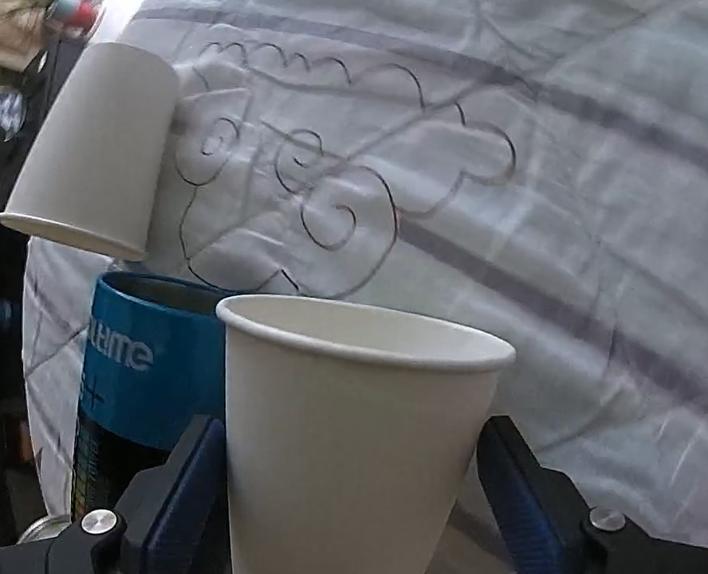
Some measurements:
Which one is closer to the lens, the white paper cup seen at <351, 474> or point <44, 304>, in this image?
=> the white paper cup seen at <351, 474>
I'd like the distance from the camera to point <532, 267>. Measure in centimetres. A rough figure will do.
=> ~13 centimetres
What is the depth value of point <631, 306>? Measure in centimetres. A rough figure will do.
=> ~12 centimetres
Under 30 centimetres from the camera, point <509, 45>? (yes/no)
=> yes
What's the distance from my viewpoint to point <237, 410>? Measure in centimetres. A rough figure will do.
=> ~10 centimetres
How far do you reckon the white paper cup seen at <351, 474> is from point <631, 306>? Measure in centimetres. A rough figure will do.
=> ~9 centimetres
